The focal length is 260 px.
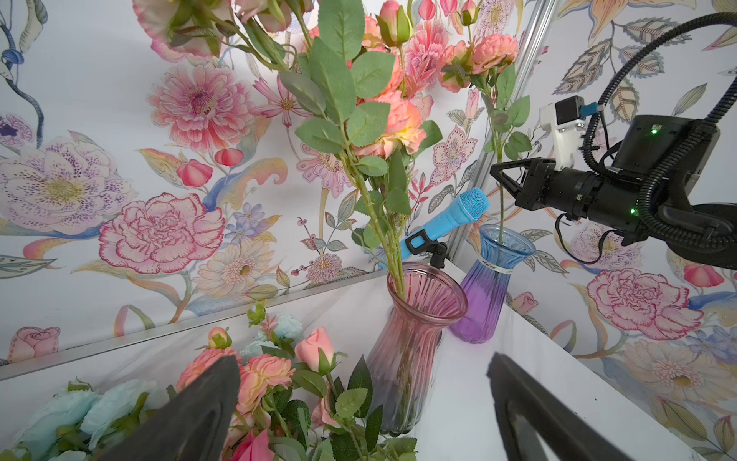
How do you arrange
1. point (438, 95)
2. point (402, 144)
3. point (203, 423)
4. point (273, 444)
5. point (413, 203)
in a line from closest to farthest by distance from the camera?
point (203, 423) < point (402, 144) < point (273, 444) < point (438, 95) < point (413, 203)

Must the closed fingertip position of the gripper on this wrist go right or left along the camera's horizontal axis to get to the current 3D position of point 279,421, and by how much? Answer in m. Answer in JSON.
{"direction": "left", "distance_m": 0.092}

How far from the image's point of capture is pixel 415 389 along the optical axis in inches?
13.11

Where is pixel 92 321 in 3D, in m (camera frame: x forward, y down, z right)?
(0.395, 0.139, -0.418)

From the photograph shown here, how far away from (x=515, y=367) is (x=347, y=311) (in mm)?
491

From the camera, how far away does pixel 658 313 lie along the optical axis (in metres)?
0.512

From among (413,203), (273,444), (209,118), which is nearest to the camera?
(273,444)

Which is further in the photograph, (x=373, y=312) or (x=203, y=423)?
(x=373, y=312)

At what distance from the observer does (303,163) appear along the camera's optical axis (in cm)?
46.9

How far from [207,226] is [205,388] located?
410 millimetres

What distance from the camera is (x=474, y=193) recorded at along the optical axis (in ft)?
1.354

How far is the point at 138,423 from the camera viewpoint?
0.288 meters

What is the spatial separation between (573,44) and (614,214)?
49.4 centimetres

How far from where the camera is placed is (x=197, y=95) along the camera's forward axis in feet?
1.134

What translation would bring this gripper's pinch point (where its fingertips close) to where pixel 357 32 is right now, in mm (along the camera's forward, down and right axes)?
(103, -188, -6)

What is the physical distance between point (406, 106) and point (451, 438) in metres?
0.429

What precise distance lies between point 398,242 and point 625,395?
676 millimetres

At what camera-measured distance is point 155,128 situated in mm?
337

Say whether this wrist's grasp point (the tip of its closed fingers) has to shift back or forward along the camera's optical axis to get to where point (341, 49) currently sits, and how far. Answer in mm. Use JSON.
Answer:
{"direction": "forward", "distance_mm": 105}

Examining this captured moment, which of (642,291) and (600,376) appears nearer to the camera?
(642,291)

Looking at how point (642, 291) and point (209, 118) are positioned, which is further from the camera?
point (642, 291)

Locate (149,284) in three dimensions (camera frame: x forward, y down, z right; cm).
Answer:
(41.5, 9.0, -34.8)

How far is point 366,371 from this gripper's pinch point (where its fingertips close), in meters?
0.293

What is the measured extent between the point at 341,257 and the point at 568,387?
1.704 ft

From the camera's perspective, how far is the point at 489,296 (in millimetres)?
505

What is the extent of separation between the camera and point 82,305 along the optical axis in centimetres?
37.8

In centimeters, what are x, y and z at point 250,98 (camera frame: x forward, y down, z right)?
(38.1, -17.5, -16.9)
